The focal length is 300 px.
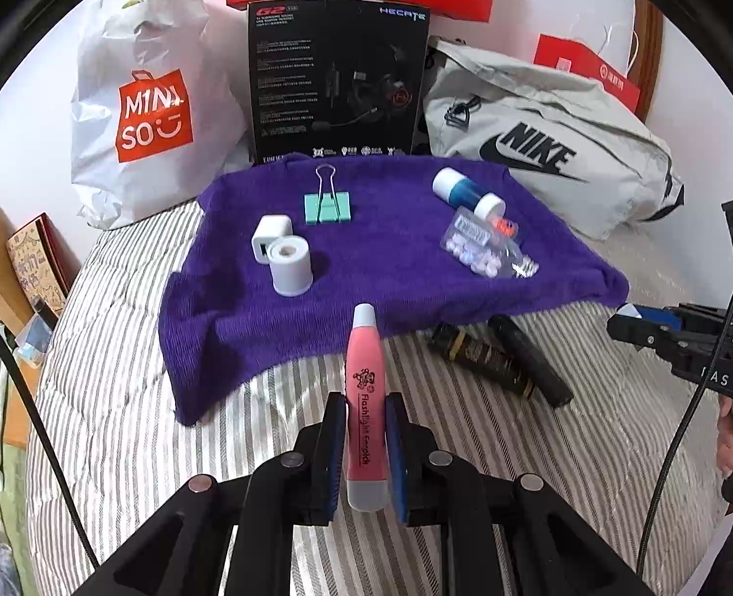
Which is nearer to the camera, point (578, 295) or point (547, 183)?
point (578, 295)

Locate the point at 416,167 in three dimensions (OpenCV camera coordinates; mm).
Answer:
(57, -151, 319)

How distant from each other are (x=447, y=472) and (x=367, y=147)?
0.389m

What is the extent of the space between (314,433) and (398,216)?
23.4cm

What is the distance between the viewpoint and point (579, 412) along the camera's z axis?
16.0cm

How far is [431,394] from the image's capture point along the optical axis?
6.66 inches

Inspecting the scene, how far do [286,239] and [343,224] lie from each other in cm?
7.7

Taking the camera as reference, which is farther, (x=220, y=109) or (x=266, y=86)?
(x=266, y=86)

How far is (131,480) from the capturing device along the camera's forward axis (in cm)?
11.2

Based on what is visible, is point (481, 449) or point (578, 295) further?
point (578, 295)

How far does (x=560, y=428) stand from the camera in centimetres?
15.3

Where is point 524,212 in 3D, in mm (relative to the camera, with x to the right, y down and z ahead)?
(176, -100, 295)

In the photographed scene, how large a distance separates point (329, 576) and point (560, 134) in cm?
46.2

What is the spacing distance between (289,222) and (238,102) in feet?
0.677

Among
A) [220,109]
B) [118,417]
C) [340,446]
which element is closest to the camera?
[340,446]

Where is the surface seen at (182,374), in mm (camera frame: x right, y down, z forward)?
(-92, 36, 126)

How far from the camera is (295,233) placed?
0.256 m

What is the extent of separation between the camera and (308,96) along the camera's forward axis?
0.972 feet

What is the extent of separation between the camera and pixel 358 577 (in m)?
0.096

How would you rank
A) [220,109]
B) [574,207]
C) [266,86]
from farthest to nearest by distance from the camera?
[574,207] → [266,86] → [220,109]

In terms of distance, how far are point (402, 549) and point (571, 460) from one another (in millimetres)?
120

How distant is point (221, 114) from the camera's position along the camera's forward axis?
258 mm

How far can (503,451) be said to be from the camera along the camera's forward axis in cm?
14.4
